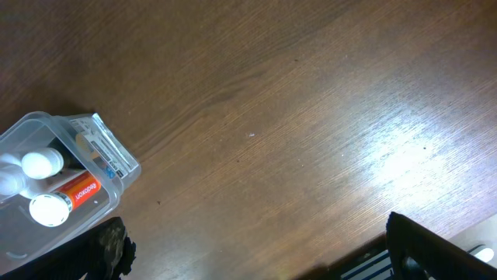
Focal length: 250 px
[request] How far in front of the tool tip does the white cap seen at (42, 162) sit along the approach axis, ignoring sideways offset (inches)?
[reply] Roughly 5.8 in ahead of the tips.
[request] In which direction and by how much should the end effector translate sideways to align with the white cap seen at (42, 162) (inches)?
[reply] Close to 8.2 in to the left.
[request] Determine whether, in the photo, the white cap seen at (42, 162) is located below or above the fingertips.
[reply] In the photo, the white cap seen at (42, 162) is above the fingertips.
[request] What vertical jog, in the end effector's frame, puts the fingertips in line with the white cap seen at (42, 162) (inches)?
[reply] Shift 2.2 in down.
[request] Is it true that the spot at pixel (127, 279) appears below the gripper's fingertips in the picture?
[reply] Yes.
